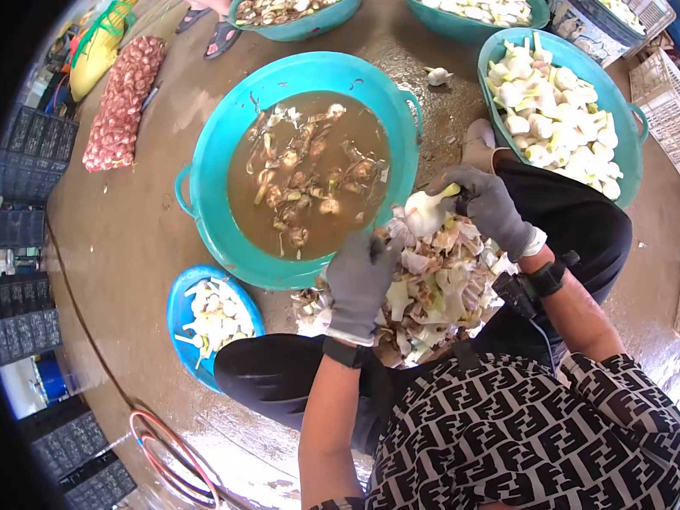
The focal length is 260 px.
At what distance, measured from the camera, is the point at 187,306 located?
73.1cm

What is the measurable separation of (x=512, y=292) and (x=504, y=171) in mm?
281

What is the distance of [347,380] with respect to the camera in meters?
0.282

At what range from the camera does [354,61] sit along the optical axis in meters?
0.484

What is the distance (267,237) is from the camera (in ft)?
2.046

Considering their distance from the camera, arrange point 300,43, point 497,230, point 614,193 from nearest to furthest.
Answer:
1. point 497,230
2. point 614,193
3. point 300,43

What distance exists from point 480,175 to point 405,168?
0.789 ft

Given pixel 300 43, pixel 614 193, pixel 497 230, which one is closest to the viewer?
pixel 497 230

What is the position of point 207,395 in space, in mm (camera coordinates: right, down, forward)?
(-558, 551, 843)

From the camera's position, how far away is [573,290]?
8.25 inches

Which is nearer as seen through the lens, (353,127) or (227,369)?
(227,369)

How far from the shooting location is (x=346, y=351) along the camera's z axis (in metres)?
0.282

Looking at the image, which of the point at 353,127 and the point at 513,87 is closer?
the point at 513,87

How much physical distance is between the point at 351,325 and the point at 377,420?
17.5 cm

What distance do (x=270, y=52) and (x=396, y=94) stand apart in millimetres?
670

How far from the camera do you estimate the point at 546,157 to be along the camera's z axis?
0.382 meters

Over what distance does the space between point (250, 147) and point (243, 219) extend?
0.202m

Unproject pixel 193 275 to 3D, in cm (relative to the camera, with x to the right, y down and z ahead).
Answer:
(-42.1, 5.5, 66.0)

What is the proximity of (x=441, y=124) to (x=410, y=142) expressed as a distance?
24.9cm

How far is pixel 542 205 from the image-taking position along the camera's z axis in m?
0.311

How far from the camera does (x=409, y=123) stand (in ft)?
1.465

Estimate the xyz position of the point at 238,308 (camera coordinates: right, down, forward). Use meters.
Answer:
(-0.295, 0.150, 0.701)

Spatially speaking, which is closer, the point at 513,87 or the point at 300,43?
the point at 513,87
